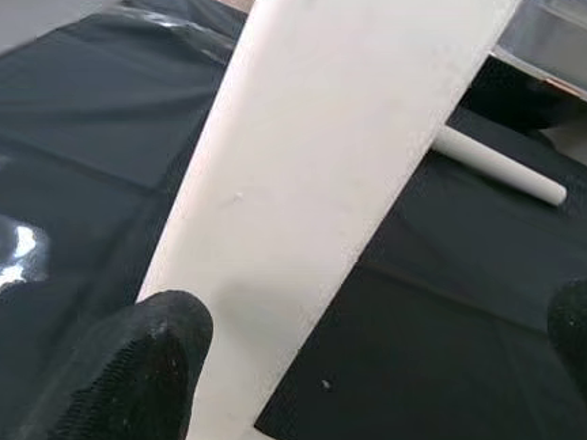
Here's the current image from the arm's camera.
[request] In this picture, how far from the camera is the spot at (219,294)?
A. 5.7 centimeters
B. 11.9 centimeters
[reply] B
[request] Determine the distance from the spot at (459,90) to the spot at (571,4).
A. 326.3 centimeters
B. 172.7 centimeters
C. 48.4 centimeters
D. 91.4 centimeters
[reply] D
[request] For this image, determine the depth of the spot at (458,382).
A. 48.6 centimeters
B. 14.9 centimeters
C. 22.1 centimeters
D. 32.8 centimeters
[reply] D
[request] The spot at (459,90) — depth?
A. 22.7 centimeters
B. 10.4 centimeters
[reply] B
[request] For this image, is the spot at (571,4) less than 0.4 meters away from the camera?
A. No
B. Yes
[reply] A
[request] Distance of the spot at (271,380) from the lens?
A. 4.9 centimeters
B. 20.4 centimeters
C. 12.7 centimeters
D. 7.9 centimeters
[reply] C
